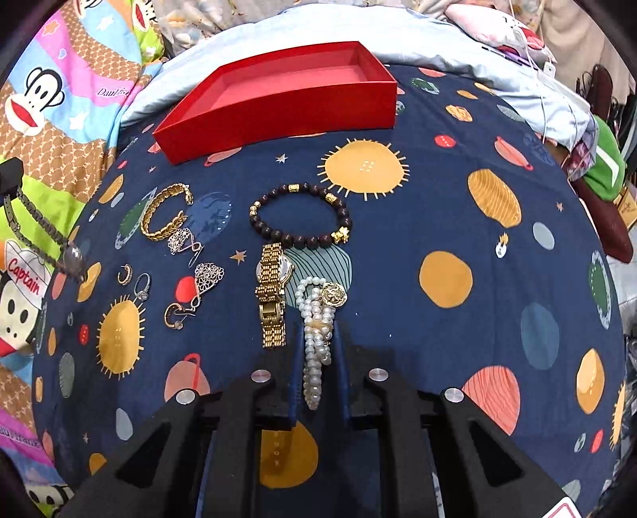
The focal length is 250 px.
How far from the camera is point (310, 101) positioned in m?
0.18

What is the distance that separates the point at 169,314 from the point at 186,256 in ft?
0.15

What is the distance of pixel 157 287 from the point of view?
0.516ft

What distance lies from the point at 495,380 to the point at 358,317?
89 millimetres

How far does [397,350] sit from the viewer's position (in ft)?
0.39

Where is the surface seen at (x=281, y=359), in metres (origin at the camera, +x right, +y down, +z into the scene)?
(-0.015, 0.035, 0.089)

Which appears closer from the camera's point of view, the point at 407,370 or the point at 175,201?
the point at 407,370

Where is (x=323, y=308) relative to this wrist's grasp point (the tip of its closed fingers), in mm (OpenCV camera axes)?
(1, -15, 1)

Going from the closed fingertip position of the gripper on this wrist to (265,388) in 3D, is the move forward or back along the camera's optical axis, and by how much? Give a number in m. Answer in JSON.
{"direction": "back", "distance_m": 0.056}

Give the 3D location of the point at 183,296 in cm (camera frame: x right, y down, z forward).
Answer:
(-9.3, 1.9, 15.0)

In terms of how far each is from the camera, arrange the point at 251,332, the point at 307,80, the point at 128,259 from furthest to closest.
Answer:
1. the point at 307,80
2. the point at 128,259
3. the point at 251,332

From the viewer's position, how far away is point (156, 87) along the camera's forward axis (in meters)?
0.37

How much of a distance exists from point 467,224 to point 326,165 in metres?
0.12

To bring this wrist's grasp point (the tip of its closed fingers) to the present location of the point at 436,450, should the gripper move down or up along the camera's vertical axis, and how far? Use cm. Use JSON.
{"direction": "down", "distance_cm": 2.1}

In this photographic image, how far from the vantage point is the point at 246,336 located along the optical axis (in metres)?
0.13

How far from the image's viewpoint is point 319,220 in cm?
16.2

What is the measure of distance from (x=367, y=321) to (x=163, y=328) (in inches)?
5.28

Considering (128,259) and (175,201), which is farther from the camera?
(175,201)

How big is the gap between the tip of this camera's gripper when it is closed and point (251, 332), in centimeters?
4.0

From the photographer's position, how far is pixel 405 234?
0.488ft

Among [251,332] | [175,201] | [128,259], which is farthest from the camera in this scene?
[175,201]

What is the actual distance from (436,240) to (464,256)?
0.068 ft

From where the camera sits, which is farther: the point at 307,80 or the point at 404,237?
the point at 307,80

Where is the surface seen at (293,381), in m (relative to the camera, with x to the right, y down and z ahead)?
(-0.009, 0.039, 0.078)

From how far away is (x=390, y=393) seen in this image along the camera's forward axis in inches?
2.71

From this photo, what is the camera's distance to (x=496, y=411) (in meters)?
0.09

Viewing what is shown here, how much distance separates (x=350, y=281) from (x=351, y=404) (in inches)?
3.11
